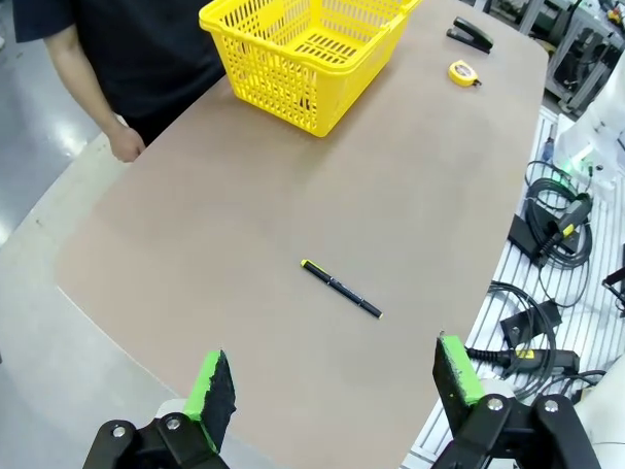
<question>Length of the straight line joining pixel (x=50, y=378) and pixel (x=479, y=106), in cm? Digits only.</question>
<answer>171.2</answer>
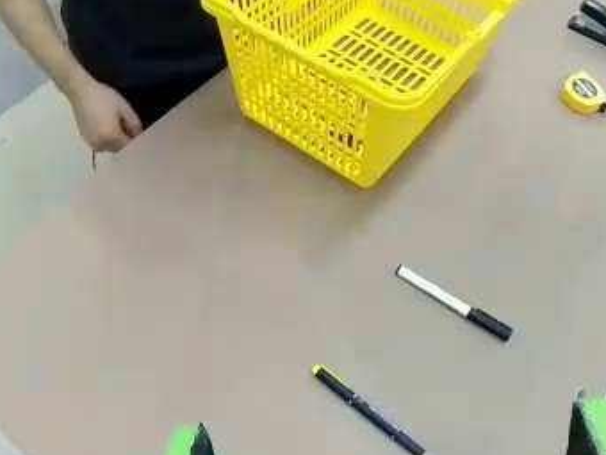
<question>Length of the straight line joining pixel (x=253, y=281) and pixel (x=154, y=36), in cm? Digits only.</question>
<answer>42.3</answer>
